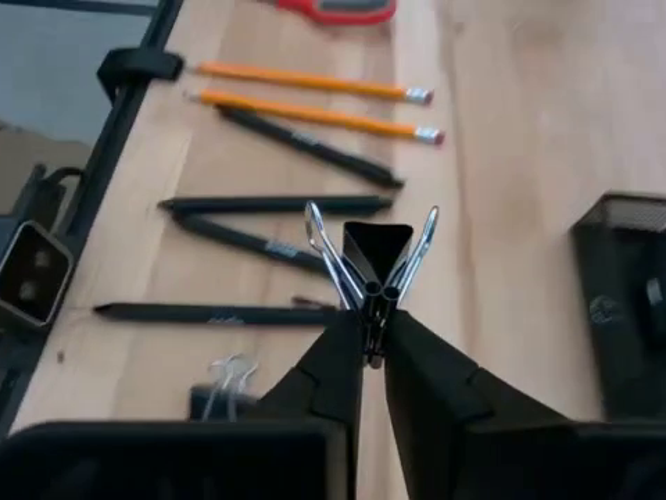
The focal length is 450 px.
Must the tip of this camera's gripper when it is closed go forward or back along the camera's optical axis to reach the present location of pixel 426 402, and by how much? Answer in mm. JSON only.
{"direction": "back", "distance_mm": 42}

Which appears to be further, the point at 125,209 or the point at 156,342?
the point at 125,209

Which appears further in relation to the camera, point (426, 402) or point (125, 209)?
point (125, 209)

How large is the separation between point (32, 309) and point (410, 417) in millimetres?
216

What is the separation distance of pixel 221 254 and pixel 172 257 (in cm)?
2.8

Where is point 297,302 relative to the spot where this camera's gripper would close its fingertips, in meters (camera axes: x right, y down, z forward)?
(-0.028, 0.010, 0.140)

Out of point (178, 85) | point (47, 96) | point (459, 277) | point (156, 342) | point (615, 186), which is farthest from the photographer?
point (47, 96)

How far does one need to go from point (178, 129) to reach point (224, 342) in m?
0.158

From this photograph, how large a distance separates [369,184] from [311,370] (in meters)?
0.231

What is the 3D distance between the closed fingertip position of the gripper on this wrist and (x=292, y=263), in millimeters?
156

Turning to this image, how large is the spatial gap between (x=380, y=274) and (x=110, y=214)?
0.225 metres

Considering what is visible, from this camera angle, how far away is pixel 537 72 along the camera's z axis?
352 millimetres

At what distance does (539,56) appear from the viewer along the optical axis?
0.362 metres

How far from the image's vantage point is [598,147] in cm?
31.7

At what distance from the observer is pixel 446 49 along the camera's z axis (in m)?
0.362

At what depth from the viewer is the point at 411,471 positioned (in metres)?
0.079

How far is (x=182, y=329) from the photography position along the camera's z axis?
0.790ft

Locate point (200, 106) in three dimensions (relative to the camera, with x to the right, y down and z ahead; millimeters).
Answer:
(-96, -104, 320)

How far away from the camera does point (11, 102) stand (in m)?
1.375

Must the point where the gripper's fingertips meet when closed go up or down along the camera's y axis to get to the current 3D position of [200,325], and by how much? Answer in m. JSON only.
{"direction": "down", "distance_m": 0.022}

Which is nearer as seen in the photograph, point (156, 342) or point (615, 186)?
point (156, 342)

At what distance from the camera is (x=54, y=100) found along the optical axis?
138.2 cm

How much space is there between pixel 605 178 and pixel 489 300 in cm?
13.1

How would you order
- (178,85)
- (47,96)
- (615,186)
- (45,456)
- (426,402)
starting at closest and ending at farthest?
(45,456)
(426,402)
(615,186)
(178,85)
(47,96)

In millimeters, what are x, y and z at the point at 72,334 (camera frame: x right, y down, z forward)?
(-140, 45, 237)

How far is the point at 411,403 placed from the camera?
0.248ft

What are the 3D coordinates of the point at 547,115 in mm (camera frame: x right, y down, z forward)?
(157, -98, 330)
